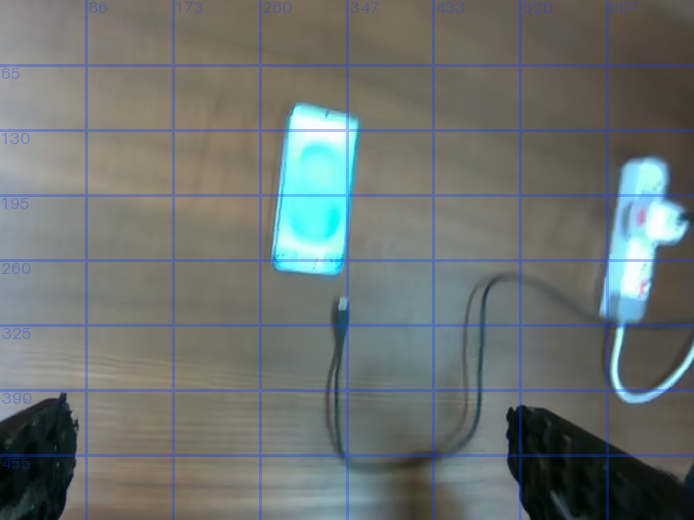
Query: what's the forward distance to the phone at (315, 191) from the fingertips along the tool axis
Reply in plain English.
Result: 34.6 cm from the fingertips.
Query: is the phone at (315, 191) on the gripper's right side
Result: yes
